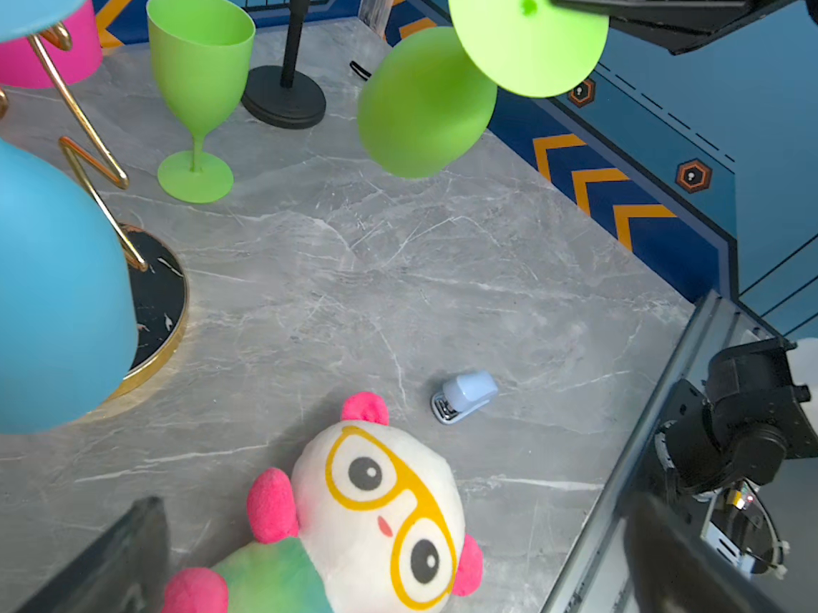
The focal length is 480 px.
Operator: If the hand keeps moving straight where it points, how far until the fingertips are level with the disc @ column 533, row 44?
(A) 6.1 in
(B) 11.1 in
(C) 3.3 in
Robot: (A) 6.1 in
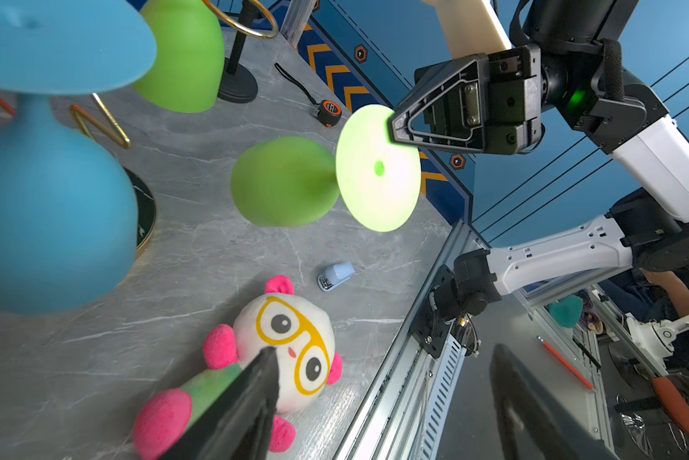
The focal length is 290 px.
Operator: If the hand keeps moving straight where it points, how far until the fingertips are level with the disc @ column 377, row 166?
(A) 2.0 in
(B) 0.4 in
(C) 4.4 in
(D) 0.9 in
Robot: (C) 4.4 in
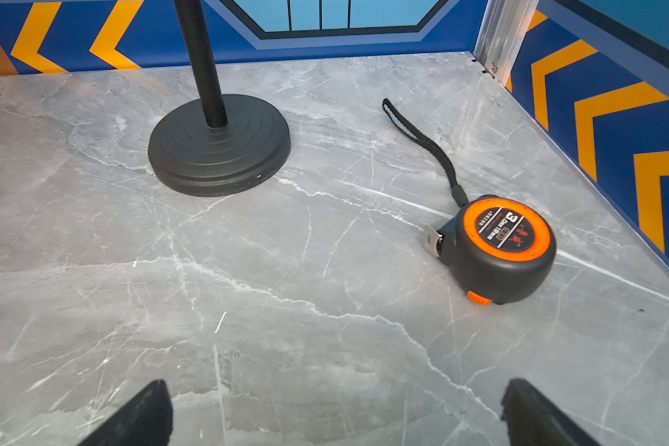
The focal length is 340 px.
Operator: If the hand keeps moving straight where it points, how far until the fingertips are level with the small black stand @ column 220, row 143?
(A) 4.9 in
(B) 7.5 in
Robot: (B) 7.5 in
